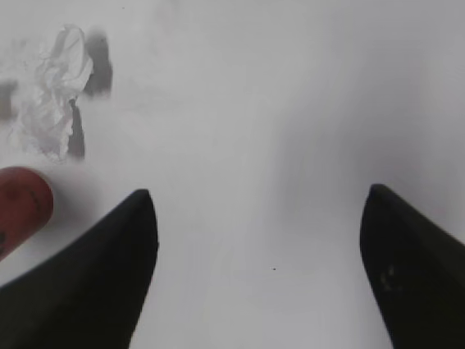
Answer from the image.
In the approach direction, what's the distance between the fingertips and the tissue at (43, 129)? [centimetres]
About 17 centimetres, forward only.
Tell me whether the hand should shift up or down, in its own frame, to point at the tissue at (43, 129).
It's down in the gripper's frame.
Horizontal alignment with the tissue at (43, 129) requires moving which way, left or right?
Should be left.
